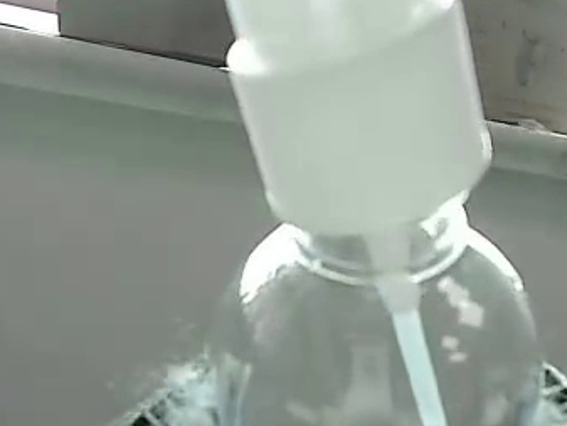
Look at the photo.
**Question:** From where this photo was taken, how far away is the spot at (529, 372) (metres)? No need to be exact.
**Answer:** about 0.10 m

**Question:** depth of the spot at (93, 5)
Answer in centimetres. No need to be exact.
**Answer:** about 41 cm

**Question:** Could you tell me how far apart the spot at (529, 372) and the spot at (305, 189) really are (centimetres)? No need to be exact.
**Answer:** about 4 cm

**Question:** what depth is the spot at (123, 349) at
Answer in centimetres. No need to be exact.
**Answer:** about 47 cm

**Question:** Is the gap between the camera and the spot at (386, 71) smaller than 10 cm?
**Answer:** yes

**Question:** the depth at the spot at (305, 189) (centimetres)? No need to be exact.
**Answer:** about 9 cm

